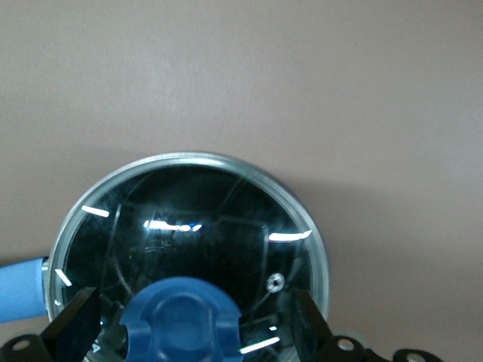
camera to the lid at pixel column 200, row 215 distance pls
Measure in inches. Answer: 8.7
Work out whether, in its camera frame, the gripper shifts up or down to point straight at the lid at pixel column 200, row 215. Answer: up
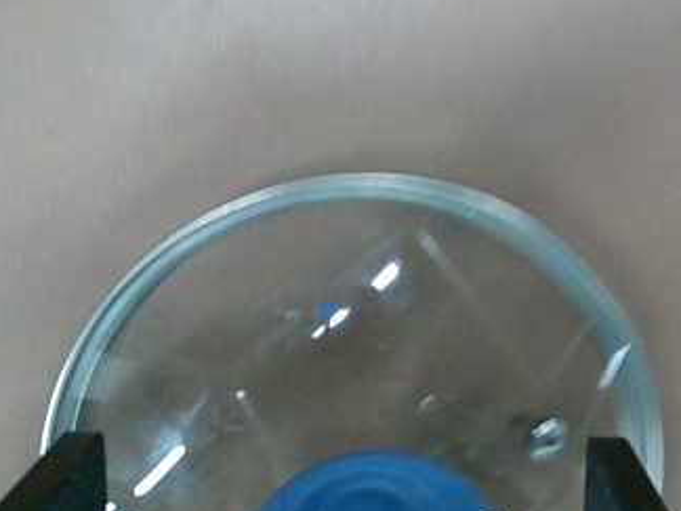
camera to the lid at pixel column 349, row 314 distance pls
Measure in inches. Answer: 8.7
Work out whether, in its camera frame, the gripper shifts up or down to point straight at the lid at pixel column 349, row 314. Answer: up
